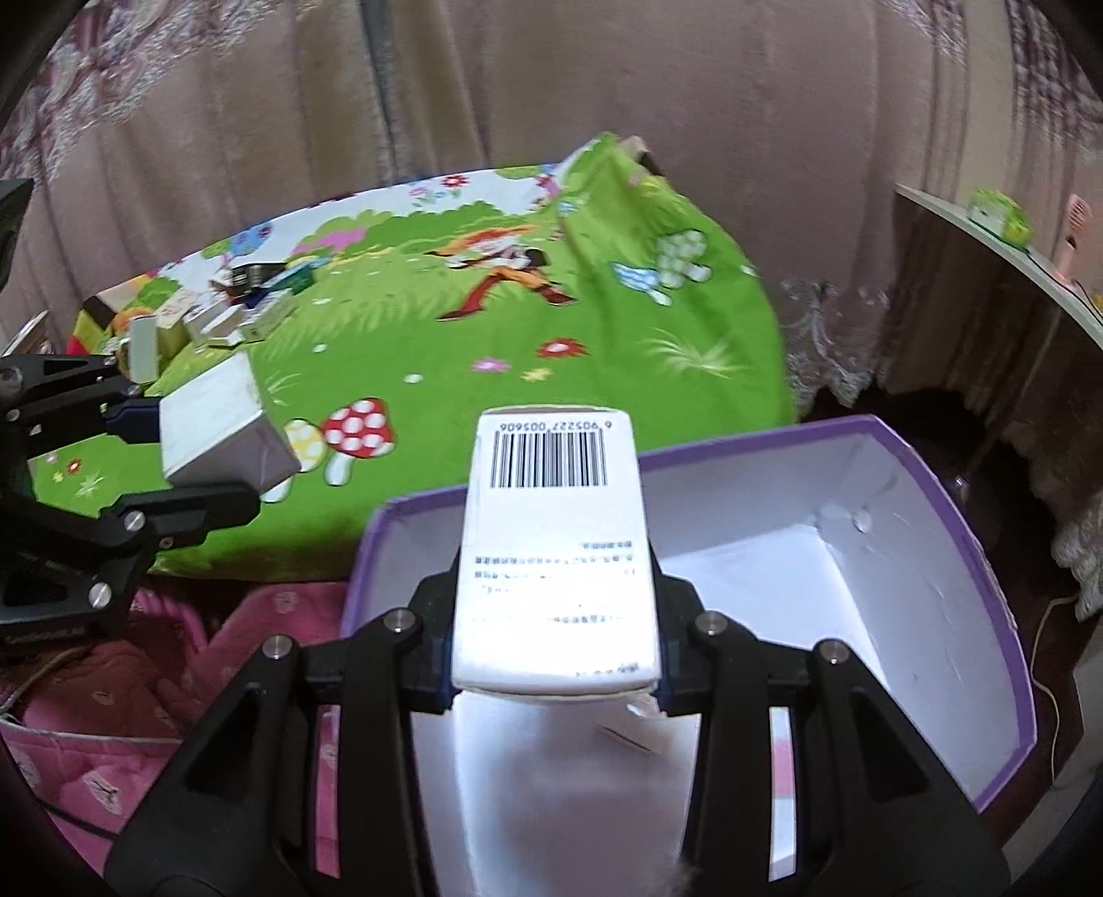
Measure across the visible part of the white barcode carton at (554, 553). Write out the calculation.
Physical size ~ 4.0 cm
Edge pixels: (460, 553), (651, 553)
Size in the image = 651 - 460 = 191 px
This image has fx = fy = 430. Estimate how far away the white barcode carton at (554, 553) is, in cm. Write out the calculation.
Depth = focal length * physical size / size in the image = 430 * 4.0 / 191 = 9.0 cm
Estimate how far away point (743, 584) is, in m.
0.267
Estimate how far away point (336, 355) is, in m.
0.319
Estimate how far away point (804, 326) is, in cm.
77.6
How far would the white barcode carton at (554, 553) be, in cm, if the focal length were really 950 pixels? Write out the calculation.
Depth = focal length * physical size / size in the image = 950 * 4.0 / 191 = 19.9 cm
